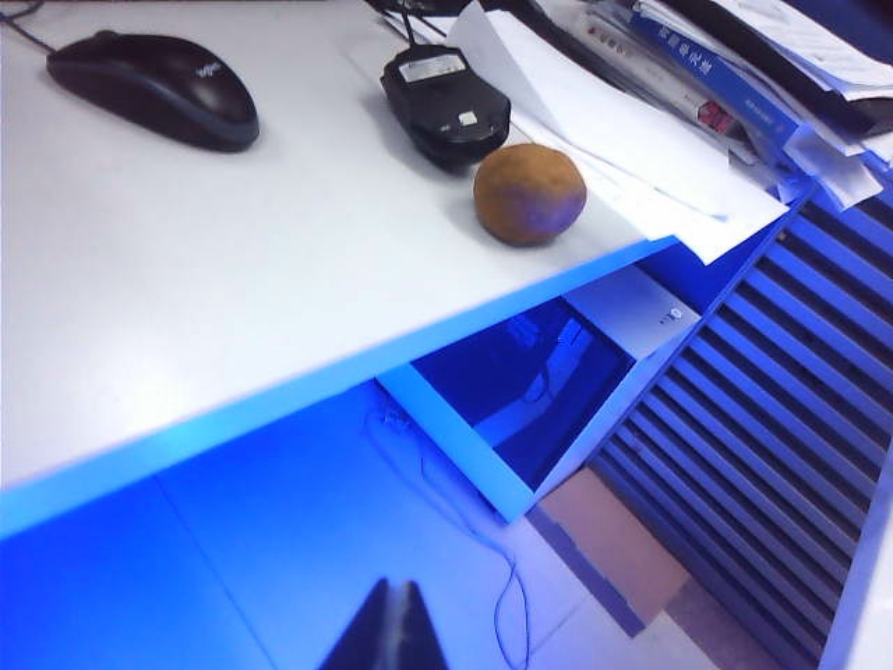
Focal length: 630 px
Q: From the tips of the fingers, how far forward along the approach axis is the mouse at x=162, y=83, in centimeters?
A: 27.8
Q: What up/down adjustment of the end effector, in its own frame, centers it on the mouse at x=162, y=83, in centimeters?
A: 3.6 up
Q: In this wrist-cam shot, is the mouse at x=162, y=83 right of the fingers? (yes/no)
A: No.
